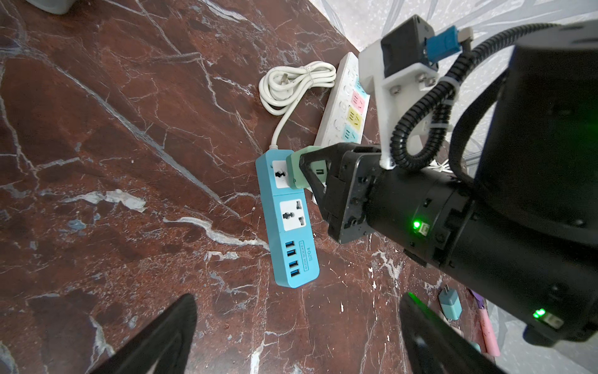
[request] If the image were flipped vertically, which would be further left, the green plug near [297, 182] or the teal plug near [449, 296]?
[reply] the green plug
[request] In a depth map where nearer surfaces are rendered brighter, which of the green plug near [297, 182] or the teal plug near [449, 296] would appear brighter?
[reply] the green plug
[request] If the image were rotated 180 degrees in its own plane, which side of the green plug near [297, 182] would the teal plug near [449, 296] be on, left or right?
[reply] left
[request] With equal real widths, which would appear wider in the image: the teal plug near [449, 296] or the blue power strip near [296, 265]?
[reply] the blue power strip
